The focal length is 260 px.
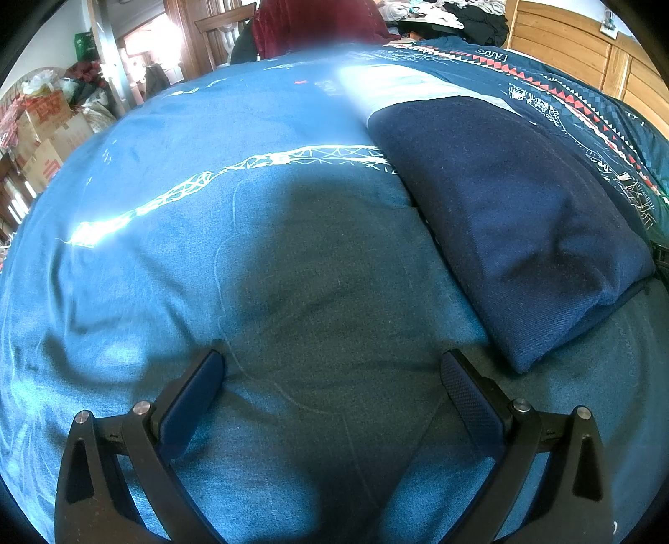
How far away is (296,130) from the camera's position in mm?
225

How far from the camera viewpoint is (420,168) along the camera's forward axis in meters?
0.153

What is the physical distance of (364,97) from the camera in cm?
23.0

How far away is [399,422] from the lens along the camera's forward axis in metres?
0.092

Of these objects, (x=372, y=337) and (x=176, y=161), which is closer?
(x=372, y=337)

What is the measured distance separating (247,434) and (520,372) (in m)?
0.123

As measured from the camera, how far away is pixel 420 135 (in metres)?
0.162

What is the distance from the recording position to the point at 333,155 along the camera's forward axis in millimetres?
187

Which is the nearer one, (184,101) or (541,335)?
(541,335)

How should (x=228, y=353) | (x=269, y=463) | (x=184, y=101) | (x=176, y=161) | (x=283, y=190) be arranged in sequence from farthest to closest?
(x=184, y=101) → (x=176, y=161) → (x=283, y=190) → (x=228, y=353) → (x=269, y=463)

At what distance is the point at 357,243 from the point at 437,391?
87 mm

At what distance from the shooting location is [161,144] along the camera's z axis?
0.253m

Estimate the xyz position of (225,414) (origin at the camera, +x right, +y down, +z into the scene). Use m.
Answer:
(-0.047, 0.060, 0.093)

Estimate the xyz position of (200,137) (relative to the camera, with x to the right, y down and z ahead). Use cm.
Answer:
(-15.8, -16.5, 24.3)

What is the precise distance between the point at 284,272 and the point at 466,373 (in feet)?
0.313

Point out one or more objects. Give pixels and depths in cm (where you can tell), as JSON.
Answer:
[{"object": "blue bedspread", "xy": [208, 260], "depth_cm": 13.3}, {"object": "wooden headboard", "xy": [586, 45]}, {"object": "folded navy garment", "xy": [514, 218], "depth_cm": 11.1}, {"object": "dark red garment", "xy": [314, 25]}]

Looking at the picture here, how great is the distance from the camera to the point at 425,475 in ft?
0.252

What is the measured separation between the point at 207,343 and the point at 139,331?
0.148ft
